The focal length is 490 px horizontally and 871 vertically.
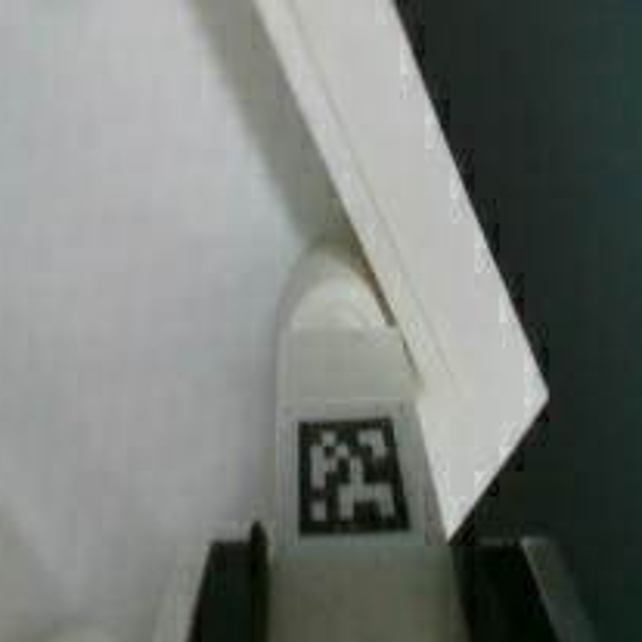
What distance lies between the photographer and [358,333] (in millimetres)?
126

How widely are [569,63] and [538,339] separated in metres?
0.05

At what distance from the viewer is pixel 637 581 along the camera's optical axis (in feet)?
0.63

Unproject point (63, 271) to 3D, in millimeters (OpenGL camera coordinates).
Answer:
(-79, 9, -152)

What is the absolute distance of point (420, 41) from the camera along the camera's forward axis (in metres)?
0.15

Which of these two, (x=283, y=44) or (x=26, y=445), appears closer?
(x=283, y=44)

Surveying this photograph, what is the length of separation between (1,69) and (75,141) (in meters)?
0.02

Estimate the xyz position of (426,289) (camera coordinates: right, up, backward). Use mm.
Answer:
(29, 5, -135)

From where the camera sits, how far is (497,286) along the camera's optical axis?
0.14 meters

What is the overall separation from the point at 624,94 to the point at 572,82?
0.02 m

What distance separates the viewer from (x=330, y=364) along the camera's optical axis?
0.10 metres

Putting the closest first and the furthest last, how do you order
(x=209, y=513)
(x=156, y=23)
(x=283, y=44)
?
(x=283, y=44), (x=156, y=23), (x=209, y=513)

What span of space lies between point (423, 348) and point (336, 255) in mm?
30

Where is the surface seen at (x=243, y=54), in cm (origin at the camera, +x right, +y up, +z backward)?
(-2.3, 4.5, -14.6)

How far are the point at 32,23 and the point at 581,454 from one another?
0.20 meters

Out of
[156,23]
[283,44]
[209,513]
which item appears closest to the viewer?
[283,44]

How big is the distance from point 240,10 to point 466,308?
0.268 feet

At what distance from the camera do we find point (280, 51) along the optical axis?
123 millimetres

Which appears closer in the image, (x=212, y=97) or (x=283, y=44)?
(x=283, y=44)

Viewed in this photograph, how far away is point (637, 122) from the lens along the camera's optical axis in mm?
162

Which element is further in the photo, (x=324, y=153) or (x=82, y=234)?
(x=82, y=234)

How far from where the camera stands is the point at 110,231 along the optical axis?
151mm

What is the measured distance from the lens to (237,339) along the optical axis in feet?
0.52
